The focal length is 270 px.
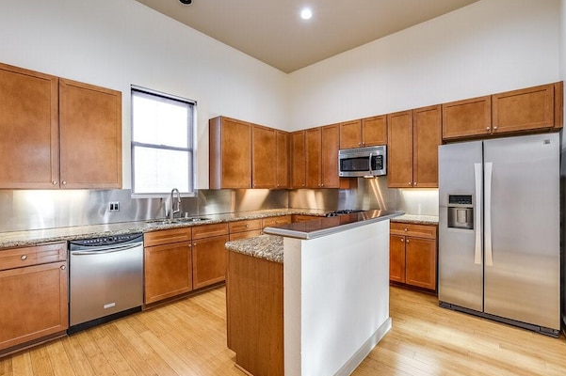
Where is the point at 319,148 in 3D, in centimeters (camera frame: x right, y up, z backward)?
(67, 71, -492)

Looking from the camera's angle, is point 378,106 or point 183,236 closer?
point 183,236

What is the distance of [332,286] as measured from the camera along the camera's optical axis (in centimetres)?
180

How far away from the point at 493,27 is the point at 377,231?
127 inches

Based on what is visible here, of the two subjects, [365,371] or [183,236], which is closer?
[365,371]

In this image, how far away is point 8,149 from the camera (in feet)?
7.82

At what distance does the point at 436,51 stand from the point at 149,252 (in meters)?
4.68

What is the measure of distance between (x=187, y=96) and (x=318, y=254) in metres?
3.44

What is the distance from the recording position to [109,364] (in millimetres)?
2116

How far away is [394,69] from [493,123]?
69.8 inches

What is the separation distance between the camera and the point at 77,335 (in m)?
2.55

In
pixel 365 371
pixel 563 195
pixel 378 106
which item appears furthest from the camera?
pixel 378 106

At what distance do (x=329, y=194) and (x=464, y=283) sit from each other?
2.63 meters

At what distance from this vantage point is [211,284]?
367cm

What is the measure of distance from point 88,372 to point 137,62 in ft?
11.2

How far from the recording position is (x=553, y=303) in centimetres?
249

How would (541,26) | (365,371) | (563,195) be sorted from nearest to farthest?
(365,371)
(563,195)
(541,26)

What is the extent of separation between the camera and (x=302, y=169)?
16.9 ft

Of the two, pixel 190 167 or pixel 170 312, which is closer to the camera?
pixel 170 312

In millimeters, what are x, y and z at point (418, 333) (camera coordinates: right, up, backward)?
(1280, -1376, -2527)

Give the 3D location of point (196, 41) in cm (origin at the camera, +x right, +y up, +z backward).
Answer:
(-134, 225, -420)

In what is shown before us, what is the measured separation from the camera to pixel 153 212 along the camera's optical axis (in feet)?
12.1

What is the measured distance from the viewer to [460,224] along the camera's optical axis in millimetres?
3035
